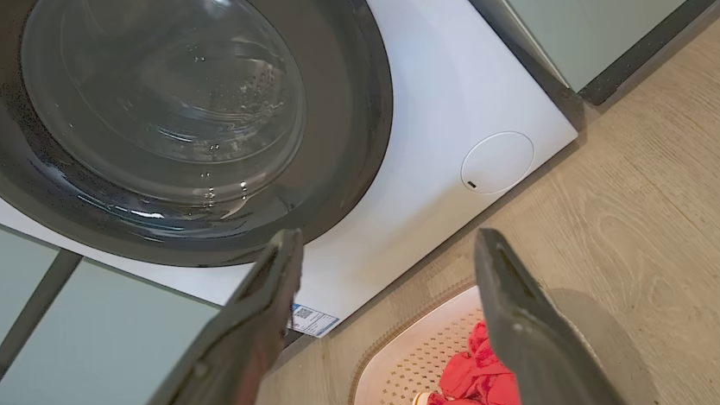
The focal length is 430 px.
What's the length of the vector from point (528, 326) to point (672, 288)? [cm] Answer: Approximately 50 cm.
Depth reading at point (173, 266)? [cm] Answer: Approximately 67 cm.
Report the depth value at point (528, 326). [cm] Answer: Approximately 8 cm.
Check if point (672, 288) is closer to camera than point (628, 119). (yes/no) Answer: Yes.
depth from camera for point (172, 197)
[cm] Answer: Approximately 60 cm.
Point (379, 375): more than 24 cm from the lens or not? (yes/no) Answer: Yes.
In this picture, how far from the camera is point (371, 122)? [cm] Answer: Approximately 50 cm.
